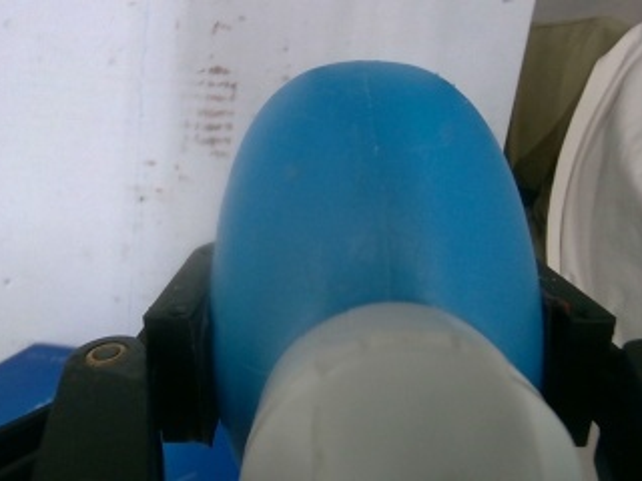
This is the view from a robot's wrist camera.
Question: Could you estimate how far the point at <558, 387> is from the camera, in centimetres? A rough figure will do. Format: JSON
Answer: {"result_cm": 8}

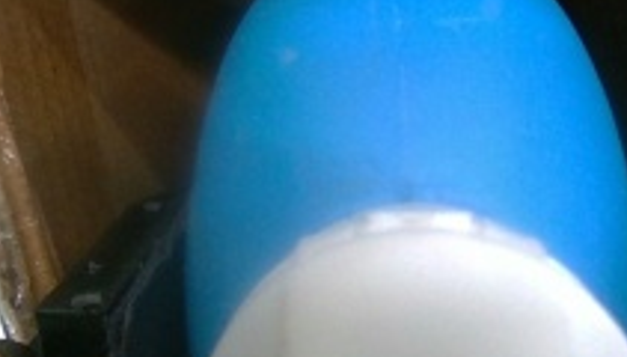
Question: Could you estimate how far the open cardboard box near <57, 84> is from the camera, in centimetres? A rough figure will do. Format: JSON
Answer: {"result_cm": 9}

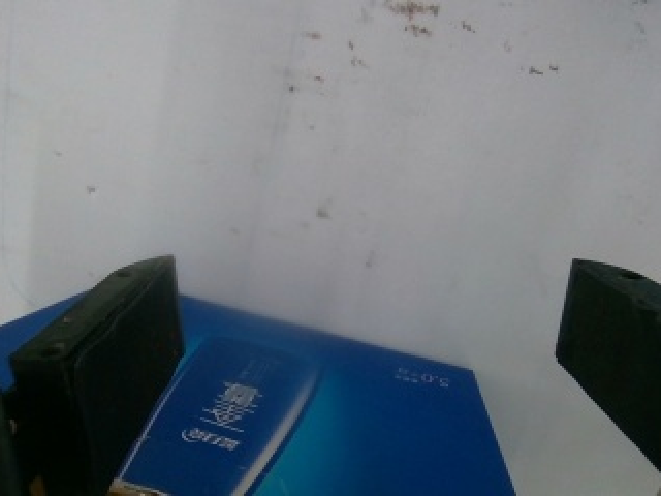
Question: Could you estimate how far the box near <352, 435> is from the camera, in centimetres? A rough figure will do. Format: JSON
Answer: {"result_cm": 20}

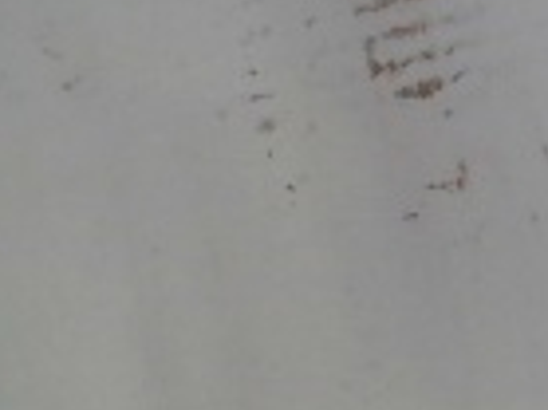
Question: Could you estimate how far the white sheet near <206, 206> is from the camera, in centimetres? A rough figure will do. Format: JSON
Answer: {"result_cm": 29}

